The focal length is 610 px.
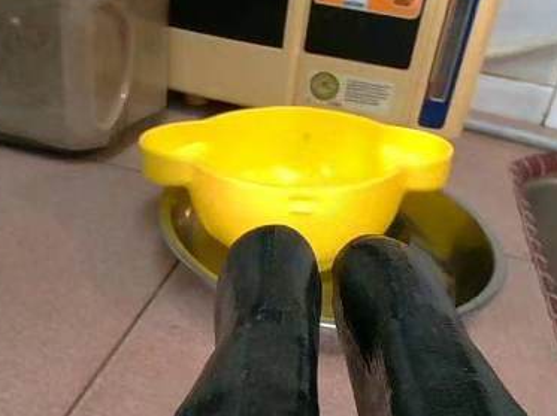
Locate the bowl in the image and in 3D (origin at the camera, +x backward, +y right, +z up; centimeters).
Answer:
(297, 166), at (-32.3, 1.0, 2.2)

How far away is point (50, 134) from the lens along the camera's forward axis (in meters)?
0.345

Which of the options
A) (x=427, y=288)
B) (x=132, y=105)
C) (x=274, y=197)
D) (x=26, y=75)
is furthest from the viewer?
(x=132, y=105)

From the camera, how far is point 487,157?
457mm

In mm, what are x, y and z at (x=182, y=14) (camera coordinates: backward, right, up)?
(-402, -63, 126)

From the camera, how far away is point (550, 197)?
470 mm

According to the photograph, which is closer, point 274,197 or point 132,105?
point 274,197

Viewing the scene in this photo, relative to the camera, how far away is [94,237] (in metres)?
0.293

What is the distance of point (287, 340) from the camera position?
7.3 centimetres

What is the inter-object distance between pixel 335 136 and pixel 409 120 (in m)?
0.109

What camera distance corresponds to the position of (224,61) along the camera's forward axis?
410mm

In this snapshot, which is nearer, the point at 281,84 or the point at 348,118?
the point at 348,118

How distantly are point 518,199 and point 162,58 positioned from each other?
25.2 cm

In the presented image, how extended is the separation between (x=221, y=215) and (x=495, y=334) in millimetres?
135

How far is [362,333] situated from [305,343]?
1.2cm

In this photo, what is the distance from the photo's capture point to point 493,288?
0.252 metres

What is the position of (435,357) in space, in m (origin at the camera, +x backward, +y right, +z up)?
(-0.067, 0.018, -0.017)

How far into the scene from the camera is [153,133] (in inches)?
11.02
